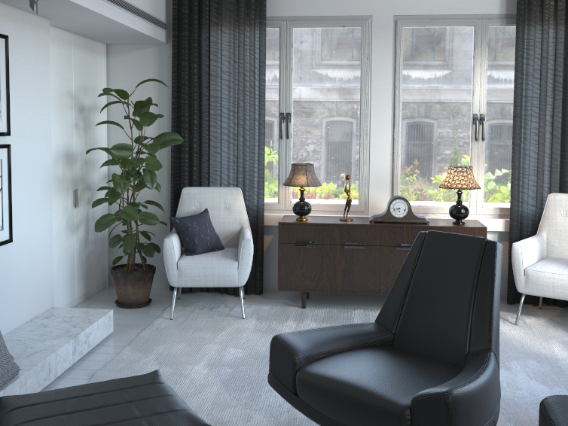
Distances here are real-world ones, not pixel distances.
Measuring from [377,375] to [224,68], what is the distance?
119 inches

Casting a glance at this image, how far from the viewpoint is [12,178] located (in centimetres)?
358

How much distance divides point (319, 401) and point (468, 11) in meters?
3.36

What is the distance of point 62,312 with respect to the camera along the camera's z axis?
13.1ft

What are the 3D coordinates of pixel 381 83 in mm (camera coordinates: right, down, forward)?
(720, -954, 4883)

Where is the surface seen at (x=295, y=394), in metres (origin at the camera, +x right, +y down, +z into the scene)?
(0.04, 0.68, 2.56)

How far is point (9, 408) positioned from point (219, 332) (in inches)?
80.5

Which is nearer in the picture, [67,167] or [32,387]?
[32,387]

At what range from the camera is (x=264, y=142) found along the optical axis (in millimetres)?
4904

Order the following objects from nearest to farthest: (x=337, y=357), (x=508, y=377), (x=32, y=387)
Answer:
(x=337, y=357) → (x=32, y=387) → (x=508, y=377)

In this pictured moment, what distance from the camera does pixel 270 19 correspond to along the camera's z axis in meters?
4.92

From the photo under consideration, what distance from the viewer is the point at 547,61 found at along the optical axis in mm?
4602

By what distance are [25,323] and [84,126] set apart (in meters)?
1.57

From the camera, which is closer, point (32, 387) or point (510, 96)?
point (32, 387)

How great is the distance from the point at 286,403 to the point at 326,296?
2.00m

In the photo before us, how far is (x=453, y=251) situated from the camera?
2.78 metres

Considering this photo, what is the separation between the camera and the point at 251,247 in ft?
14.4

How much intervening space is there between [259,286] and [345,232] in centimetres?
88

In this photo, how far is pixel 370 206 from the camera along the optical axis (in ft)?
16.4

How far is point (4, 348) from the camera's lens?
292 centimetres

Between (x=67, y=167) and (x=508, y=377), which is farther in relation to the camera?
(x=67, y=167)

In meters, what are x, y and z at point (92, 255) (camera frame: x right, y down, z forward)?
(-1.42, 0.31, 4.97)

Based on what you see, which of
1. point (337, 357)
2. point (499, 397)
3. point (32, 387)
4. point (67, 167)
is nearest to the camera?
point (499, 397)
